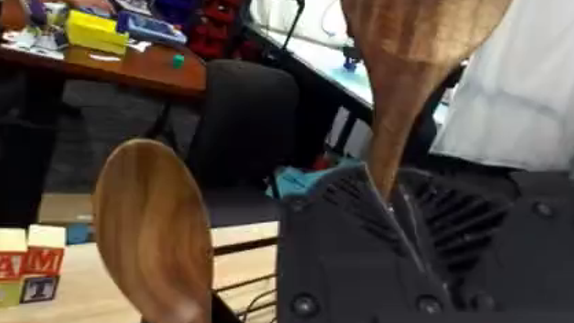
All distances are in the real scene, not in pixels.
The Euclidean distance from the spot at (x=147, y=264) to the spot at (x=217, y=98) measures 1.29 meters.
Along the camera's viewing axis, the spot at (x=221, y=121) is 1.55 meters out.
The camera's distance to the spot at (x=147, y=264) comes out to 0.25 meters.
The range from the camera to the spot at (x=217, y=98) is 1.51 meters.
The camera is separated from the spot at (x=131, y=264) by 0.25 meters.
